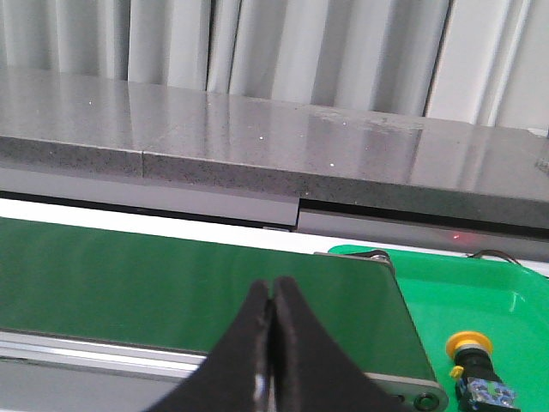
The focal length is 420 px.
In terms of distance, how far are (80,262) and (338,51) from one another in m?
0.909

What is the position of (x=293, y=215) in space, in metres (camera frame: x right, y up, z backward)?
(0.032, -0.028, -0.604)

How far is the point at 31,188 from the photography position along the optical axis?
23.34 inches

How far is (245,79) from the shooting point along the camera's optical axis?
3.601 ft

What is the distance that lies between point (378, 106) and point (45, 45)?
2.952 ft

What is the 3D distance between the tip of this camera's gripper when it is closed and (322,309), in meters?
0.223

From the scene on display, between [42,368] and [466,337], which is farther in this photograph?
[466,337]

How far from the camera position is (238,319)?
3.65 inches

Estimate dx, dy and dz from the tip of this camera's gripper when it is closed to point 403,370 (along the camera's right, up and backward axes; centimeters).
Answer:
(8.3, -8.1, -16.0)

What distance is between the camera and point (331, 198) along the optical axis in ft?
1.891

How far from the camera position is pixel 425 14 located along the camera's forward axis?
1039 mm

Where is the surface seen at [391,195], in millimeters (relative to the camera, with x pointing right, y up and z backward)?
(162, 1, -570)

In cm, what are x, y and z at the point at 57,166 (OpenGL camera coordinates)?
(-28.9, 3.9, -57.3)

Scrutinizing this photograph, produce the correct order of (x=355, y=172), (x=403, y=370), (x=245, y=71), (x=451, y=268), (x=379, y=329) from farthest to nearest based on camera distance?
1. (x=245, y=71)
2. (x=355, y=172)
3. (x=451, y=268)
4. (x=379, y=329)
5. (x=403, y=370)

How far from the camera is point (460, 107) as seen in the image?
110.9 cm

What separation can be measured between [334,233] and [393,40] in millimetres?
666

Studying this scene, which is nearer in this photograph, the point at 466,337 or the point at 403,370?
the point at 403,370

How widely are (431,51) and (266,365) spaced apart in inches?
44.67

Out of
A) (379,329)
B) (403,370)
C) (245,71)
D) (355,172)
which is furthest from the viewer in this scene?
(245,71)

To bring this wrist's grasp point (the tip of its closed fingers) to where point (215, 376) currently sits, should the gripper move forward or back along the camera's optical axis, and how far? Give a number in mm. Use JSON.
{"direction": "back", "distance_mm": 45}

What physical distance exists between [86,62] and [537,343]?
1.139 meters

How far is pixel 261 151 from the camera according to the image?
634 millimetres

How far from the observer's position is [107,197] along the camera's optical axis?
596mm

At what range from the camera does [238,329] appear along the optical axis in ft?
0.289

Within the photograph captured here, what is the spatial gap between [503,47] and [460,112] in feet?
0.581

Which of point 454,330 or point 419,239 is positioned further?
point 419,239

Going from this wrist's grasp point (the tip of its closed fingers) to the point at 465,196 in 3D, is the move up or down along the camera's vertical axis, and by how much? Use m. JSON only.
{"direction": "up", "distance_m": 0.032}
